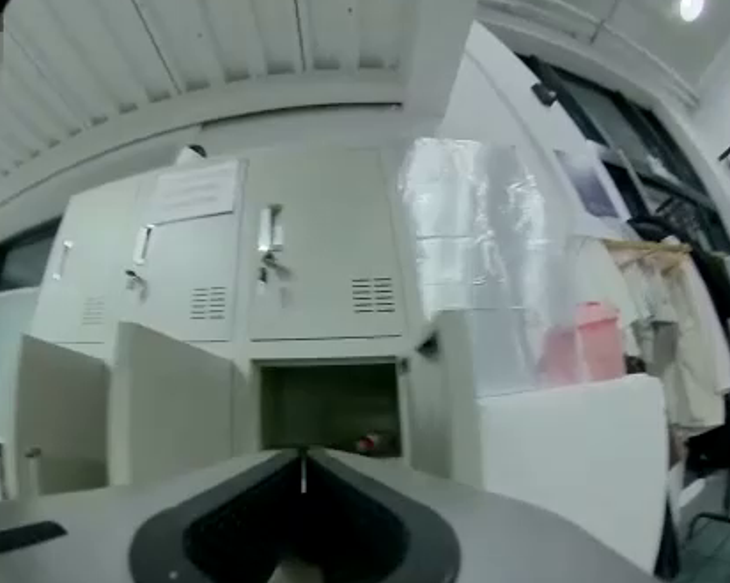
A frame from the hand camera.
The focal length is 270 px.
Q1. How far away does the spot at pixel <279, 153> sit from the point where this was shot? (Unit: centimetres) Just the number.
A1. 58.4

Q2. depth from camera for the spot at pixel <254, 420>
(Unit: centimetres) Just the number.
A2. 36.1

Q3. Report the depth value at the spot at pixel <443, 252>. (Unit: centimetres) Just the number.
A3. 57.7

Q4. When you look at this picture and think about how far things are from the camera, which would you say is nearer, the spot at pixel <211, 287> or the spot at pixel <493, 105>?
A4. spot at pixel <211, 287>

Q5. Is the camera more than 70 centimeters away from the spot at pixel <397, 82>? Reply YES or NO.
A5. YES.

